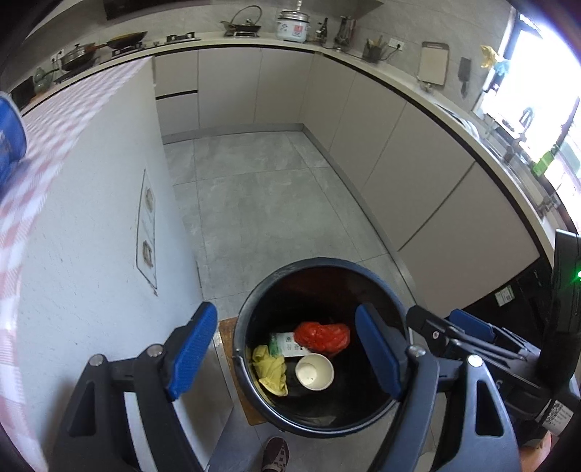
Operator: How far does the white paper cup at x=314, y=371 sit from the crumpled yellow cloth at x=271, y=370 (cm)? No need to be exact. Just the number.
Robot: 8
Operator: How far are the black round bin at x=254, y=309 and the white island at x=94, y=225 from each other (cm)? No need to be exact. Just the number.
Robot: 19
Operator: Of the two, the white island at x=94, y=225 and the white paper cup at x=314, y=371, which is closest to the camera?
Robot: white island
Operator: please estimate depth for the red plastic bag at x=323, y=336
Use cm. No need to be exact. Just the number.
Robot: 39
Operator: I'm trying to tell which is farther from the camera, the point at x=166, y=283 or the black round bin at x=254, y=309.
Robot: point at x=166, y=283
